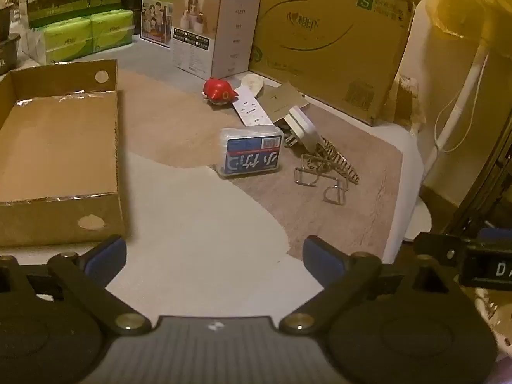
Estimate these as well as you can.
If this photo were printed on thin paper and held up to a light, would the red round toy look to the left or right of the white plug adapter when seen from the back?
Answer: right
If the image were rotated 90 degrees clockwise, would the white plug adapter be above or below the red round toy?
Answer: below
